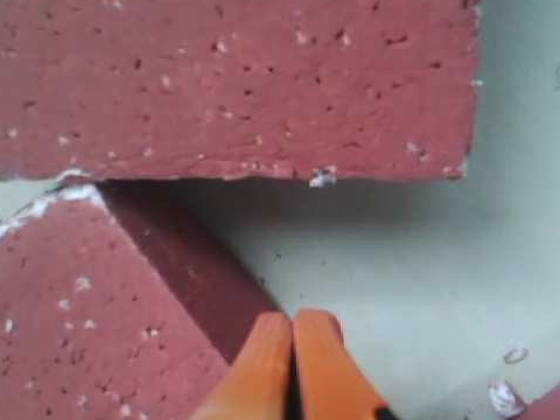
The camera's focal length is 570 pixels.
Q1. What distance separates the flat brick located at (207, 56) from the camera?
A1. About 127 millimetres.

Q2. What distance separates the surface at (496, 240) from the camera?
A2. About 163 millimetres.

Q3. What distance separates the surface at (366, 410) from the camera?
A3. About 80 millimetres.

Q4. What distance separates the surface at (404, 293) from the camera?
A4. About 170 millimetres.

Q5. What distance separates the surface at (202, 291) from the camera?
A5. About 144 millimetres.

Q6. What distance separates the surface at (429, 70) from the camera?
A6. About 118 millimetres.

